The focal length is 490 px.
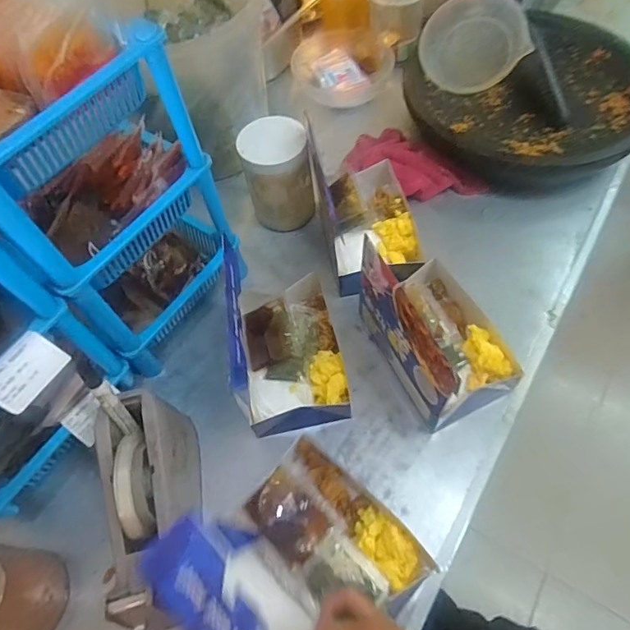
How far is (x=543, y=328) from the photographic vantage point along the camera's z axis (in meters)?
0.597

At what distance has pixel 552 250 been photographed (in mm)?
640

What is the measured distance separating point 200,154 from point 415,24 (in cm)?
60.1

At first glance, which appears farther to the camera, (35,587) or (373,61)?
(373,61)

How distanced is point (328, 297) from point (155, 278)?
0.757ft

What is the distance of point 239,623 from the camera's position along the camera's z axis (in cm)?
34.3

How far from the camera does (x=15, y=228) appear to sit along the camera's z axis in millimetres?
369

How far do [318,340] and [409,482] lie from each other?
0.185m

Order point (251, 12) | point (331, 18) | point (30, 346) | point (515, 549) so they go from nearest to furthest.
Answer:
1. point (30, 346)
2. point (251, 12)
3. point (331, 18)
4. point (515, 549)

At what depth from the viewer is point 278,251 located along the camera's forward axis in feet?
2.261

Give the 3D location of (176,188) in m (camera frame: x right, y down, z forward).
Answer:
(-0.139, -0.127, 0.487)

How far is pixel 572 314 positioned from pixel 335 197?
1.244m

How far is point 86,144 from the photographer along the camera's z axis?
395 millimetres

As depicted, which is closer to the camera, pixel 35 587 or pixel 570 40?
pixel 35 587

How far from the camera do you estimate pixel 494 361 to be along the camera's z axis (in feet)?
1.704

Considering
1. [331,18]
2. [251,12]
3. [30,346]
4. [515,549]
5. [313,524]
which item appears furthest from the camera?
[515,549]

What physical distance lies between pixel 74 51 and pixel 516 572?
1.420m

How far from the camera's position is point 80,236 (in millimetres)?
516

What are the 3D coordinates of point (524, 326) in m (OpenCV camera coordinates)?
(0.264, 0.014, 0.603)

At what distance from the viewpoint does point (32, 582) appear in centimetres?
47.1

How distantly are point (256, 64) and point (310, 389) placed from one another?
0.469m

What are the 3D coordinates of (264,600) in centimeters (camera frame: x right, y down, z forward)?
(-4.1, 23.6, 41.7)

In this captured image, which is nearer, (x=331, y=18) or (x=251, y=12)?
(x=251, y=12)
